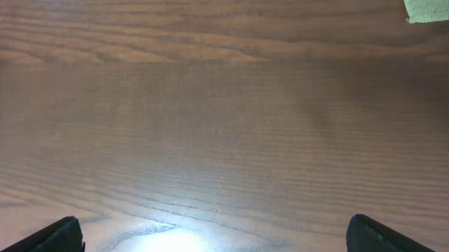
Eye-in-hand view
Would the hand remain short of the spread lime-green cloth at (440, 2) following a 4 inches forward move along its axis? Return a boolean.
True
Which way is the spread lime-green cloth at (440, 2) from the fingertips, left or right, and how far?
Measured sideways from the fingers, the position of the spread lime-green cloth at (440, 2) is 20.6 centimeters right.
